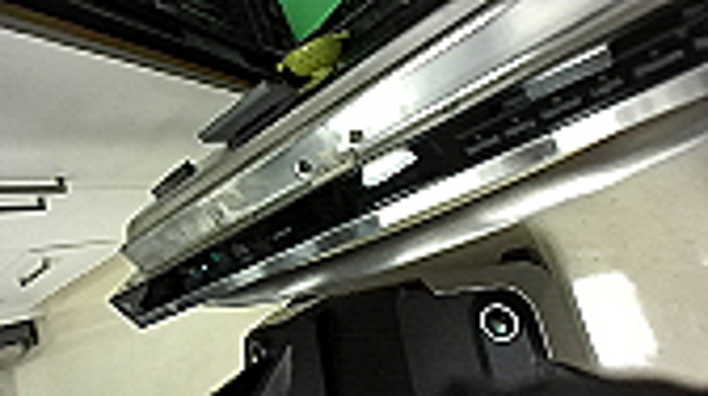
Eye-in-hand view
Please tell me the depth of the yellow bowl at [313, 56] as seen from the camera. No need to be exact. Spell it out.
seventy-five centimetres
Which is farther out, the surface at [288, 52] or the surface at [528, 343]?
the surface at [288, 52]
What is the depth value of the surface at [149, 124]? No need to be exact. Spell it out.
seventy-five centimetres
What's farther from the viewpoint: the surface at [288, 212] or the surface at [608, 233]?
the surface at [608, 233]
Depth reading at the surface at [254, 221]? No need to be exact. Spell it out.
twenty-eight centimetres
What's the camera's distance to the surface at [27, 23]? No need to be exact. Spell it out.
forty-seven centimetres
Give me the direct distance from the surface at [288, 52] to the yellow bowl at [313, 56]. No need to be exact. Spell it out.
eight centimetres
